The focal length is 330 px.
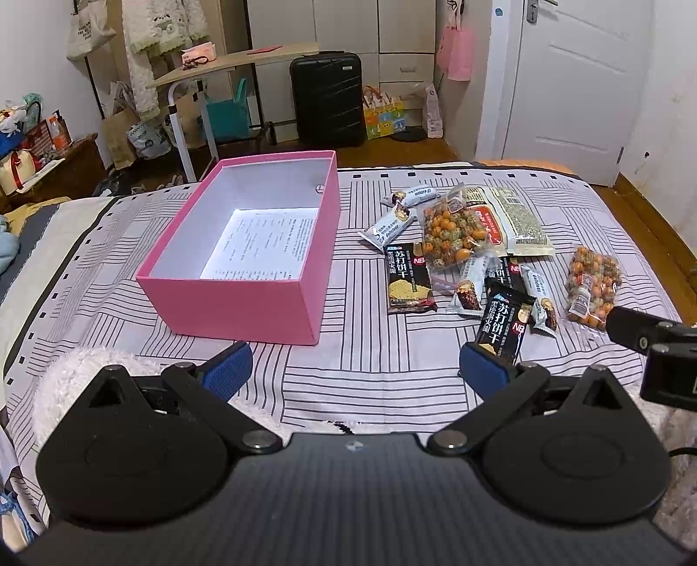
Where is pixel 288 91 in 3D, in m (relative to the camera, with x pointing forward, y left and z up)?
(1.569, 0.337, 0.983)

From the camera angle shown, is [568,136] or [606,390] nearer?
[606,390]

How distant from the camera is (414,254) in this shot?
445 millimetres

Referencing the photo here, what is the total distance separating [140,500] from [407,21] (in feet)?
6.500

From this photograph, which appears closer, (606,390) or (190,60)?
(606,390)

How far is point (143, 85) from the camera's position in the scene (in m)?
1.050

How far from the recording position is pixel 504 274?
39.1cm

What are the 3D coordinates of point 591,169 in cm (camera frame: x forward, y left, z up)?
(134.3, -130.6, 55.6)

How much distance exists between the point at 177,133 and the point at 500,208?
1026 millimetres

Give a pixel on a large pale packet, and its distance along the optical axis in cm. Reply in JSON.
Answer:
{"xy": [519, 220], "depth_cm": 43.5}

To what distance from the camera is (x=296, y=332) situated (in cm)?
35.3

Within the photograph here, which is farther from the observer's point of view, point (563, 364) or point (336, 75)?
point (336, 75)

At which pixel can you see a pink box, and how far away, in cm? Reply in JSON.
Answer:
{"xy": [244, 257], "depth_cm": 48.7}

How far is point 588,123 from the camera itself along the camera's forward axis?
1.163m

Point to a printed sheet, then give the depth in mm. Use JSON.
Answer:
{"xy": [262, 242], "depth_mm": 508}

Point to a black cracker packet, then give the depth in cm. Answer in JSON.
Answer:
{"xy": [407, 279], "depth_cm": 41.6}

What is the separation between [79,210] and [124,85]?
3.837 feet

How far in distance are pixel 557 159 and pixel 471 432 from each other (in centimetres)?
174.2

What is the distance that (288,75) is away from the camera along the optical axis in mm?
1500

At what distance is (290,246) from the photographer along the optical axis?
494 millimetres

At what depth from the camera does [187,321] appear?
13.87 inches

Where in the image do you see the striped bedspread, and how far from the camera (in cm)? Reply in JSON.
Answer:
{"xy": [370, 375], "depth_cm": 34.8}
